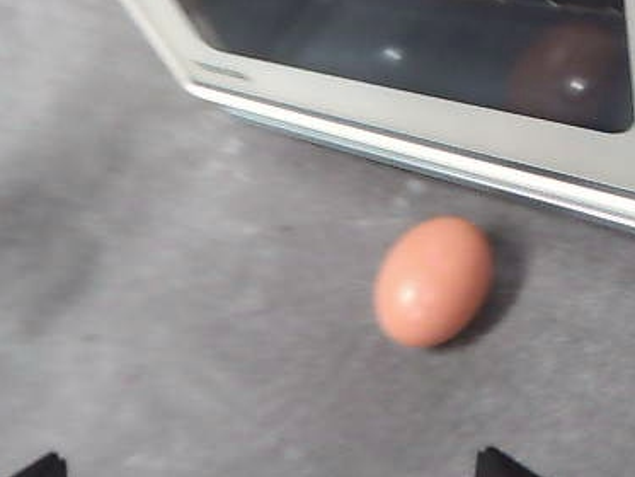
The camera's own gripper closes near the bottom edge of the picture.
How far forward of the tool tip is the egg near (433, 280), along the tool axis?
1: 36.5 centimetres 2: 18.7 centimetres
2
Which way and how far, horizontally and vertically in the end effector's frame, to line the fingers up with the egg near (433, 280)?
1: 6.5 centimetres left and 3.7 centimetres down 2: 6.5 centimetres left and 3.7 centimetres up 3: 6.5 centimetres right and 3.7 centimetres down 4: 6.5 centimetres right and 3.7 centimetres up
3
